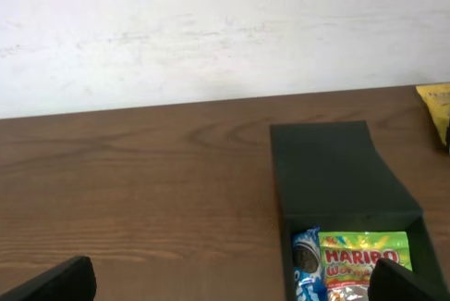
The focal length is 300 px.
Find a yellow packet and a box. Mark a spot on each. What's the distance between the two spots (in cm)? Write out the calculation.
Yellow packet: pixel (447, 100), depth ≈ 62.0 cm
Box: pixel (343, 194), depth ≈ 47.3 cm
Gap in the image plane ≈ 33.1 cm
Depth gap = 62.0 - 47.3 = 14.7 cm
Total distance = √(gap in the image plane² + depth gap²) = √(33.1² + 14.7²) = 36.2 cm
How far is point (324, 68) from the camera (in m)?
0.653
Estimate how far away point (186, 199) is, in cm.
55.6
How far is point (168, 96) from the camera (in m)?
0.705
